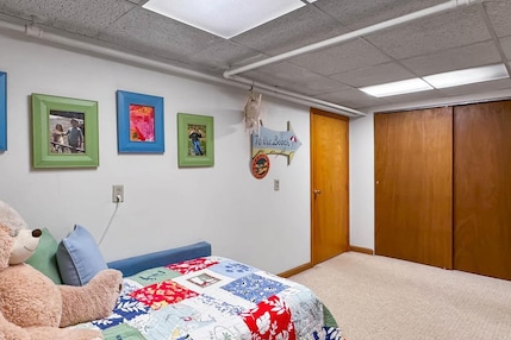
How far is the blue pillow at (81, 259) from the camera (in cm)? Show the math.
Edge pixels: (62, 238), (91, 279)
Real span ≈ 28.9 cm
Apparent span = √((91 - 62)² + (279 - 238)²) = 50 px
Focal length ≈ 300 px
Depth = focal length × real span / apparent span = 300 × 28.9 / 50 = 173.4 cm
